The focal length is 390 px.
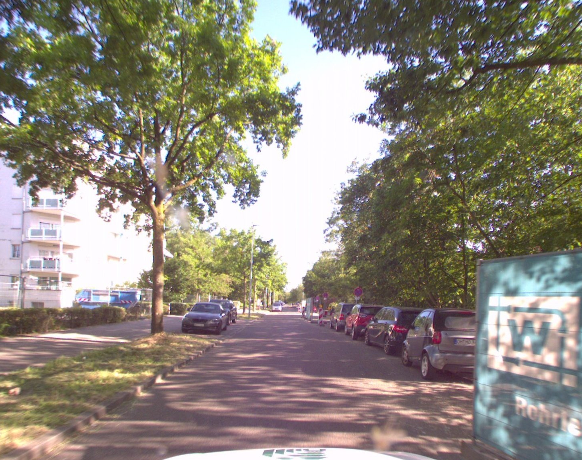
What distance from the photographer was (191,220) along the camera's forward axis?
16907 mm

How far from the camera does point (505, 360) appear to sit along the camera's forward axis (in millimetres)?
3459

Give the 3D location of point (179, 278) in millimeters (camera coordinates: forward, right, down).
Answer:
(34961, -10137, 4441)

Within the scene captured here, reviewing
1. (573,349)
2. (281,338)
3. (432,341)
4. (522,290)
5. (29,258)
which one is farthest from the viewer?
(29,258)

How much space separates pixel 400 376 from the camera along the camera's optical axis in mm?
8082

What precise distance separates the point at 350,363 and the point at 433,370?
8.03ft

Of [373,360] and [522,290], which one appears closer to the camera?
[522,290]

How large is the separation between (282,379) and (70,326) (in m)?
12.8

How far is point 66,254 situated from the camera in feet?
125

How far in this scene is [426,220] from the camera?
17.7 metres

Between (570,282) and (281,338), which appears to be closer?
(570,282)

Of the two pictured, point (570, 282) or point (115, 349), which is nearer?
point (570, 282)

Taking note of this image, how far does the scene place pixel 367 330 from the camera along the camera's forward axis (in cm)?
1466

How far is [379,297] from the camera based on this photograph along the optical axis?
27.2 m

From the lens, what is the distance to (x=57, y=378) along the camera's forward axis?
21.5 ft

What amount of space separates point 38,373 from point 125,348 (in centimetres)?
350

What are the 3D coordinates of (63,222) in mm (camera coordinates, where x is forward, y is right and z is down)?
(37992, -21853, -586)

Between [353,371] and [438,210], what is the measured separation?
46.2ft

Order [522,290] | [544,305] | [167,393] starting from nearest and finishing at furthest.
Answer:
1. [544,305]
2. [522,290]
3. [167,393]

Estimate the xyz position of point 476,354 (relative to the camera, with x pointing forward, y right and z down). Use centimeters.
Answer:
(383, 190, 124)

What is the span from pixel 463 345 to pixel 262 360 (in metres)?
5.05

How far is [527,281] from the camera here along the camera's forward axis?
3.40 meters

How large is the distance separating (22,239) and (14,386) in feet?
119
